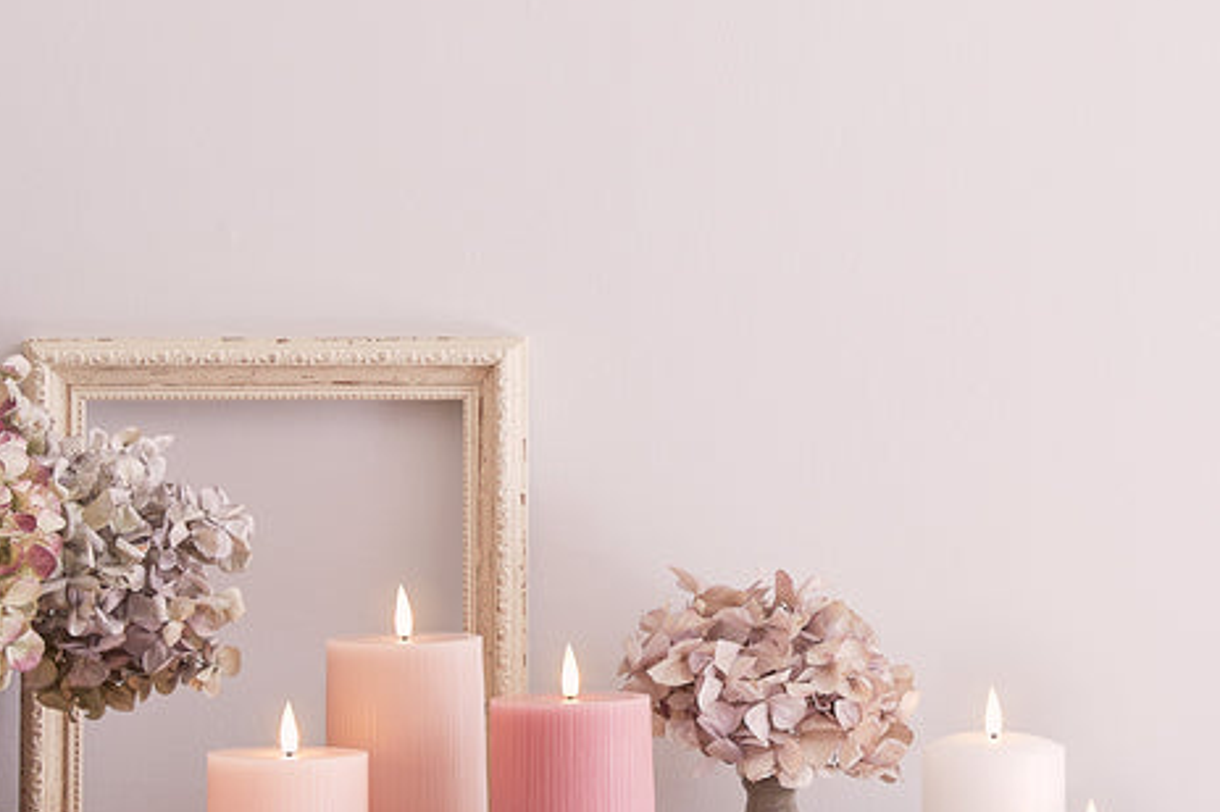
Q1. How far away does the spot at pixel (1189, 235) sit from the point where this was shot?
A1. The depth is 1.69 m.

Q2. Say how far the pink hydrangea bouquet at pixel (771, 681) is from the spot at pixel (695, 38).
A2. Roughly 0.35 m in a straight line.

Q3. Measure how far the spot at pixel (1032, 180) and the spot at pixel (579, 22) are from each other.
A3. 0.25 m or so.

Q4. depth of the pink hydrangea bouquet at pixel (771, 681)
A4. That's 1.58 m.

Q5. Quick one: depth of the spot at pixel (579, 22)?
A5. Depth: 1.70 m.

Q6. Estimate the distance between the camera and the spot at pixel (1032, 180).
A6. Maybe 1.69 m.

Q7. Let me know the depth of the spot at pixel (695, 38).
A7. Roughly 1.69 m.

